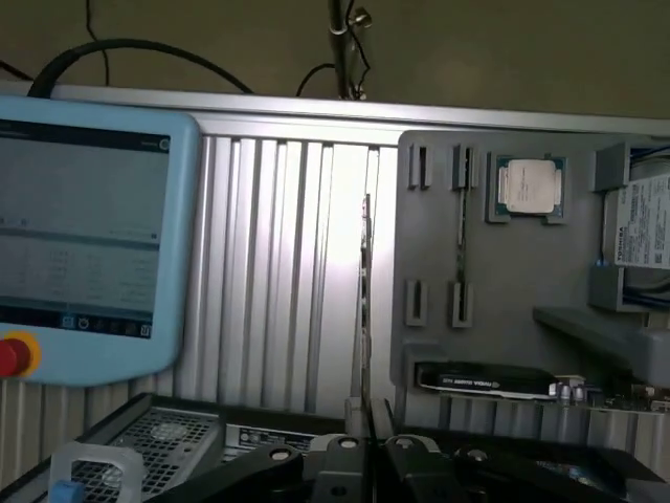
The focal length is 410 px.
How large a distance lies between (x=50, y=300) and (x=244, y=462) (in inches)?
12.49

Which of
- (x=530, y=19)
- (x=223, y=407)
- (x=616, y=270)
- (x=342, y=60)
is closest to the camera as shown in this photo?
(x=616, y=270)

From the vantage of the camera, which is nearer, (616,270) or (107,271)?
(616,270)

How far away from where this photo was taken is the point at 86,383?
1.075 ft

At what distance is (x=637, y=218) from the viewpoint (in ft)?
0.969

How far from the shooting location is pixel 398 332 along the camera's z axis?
35.3 centimetres

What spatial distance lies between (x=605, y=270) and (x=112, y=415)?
40.5 cm

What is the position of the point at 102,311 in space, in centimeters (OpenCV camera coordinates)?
(-18.8, 4.5, 33.1)

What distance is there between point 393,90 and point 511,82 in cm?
34.4

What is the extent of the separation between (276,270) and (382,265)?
91 millimetres

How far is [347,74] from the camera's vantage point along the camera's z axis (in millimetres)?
662

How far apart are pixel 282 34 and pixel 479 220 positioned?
109.0cm

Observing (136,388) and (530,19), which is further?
(530,19)

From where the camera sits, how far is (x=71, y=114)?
327mm

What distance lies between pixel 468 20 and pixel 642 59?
51.1 centimetres

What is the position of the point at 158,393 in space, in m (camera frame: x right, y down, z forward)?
(-0.157, 0.122, 0.365)

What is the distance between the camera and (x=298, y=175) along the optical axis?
0.354m

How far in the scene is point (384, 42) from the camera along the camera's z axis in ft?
3.920

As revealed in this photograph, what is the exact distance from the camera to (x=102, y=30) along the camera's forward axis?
122.0cm

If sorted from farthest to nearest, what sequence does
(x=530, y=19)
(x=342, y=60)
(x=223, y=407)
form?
(x=530, y=19) > (x=342, y=60) > (x=223, y=407)

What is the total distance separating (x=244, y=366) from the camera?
36.3 cm

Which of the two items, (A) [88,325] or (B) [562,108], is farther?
(B) [562,108]

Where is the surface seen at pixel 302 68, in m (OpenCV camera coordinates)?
(-0.094, -0.546, 1.195)
